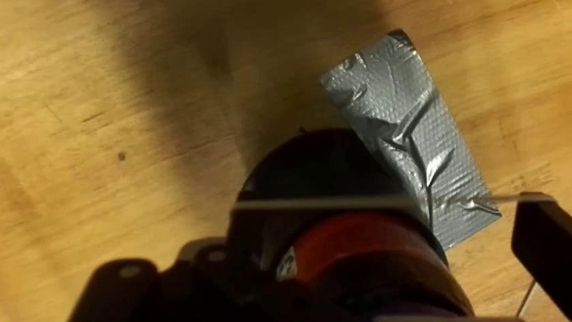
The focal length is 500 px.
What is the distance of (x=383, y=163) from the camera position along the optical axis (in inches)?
10.26

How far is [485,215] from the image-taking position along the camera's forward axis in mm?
281

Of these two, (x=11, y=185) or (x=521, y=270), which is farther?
(x=521, y=270)

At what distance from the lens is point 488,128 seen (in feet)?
0.863

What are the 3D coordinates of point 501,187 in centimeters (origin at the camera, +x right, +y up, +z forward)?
(12.0, -1.5, 27.7)

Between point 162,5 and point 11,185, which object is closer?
point 162,5

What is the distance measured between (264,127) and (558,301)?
155mm

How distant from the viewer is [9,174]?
0.253 meters

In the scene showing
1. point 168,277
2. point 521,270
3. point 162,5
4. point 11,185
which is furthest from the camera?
point 521,270

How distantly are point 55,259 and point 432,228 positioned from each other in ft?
0.678

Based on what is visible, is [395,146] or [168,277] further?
[395,146]

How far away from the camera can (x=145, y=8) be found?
0.749 ft

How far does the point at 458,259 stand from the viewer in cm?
29.2

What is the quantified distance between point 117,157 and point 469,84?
0.602 ft

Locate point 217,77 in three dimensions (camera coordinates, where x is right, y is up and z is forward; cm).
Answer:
(-3.4, 4.1, 24.3)

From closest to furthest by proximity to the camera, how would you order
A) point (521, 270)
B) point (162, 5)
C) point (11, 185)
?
point (162, 5) < point (11, 185) < point (521, 270)

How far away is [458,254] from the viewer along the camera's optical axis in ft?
0.953

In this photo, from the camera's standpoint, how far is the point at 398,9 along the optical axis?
0.776 ft

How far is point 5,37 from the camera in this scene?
0.229 m

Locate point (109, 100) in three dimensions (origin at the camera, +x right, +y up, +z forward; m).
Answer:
(-0.086, 0.029, 0.243)

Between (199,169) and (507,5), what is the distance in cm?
17.5

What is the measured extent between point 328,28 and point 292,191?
3.17 inches

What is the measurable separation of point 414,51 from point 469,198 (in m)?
0.090
